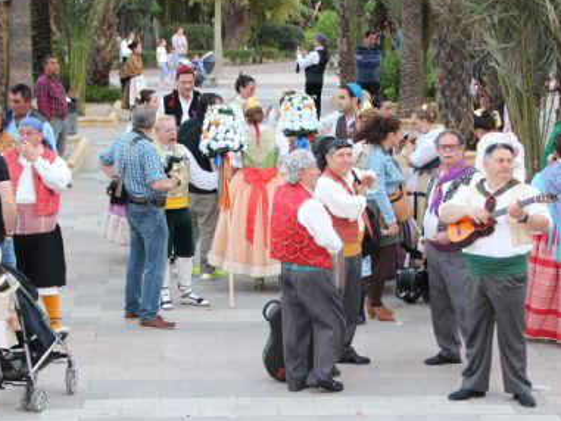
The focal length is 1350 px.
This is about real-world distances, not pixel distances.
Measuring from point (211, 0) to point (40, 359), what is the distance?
4829 cm

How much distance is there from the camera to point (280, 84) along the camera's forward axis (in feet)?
127

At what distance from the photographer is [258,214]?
11.7m

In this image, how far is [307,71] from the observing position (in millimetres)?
26614

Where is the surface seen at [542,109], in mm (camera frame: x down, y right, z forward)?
(-1269, 3297, 17090)

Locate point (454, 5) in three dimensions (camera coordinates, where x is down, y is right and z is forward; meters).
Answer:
(-2.95, 2.50, 19.52)

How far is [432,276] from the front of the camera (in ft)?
30.7

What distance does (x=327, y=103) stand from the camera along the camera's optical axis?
31.9m

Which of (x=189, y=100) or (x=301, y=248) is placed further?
(x=189, y=100)

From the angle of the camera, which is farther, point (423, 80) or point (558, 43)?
point (423, 80)

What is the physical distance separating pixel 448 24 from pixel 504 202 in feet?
43.5

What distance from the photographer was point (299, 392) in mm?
8625

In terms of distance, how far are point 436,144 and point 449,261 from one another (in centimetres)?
140

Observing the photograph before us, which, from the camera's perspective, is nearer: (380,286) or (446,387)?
(446,387)

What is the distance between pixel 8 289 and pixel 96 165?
12925 mm

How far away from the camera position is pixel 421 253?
1156 centimetres

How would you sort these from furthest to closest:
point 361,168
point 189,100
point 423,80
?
point 423,80
point 189,100
point 361,168

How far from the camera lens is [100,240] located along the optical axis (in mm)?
14200

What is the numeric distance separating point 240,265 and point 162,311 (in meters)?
0.94

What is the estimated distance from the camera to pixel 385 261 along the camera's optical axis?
1056cm

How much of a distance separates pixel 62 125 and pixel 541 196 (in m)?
11.6

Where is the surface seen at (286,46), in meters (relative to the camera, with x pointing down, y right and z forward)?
(-7.17, 0.26, 59.23)

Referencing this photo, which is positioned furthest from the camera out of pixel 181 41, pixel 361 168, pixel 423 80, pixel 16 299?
pixel 181 41
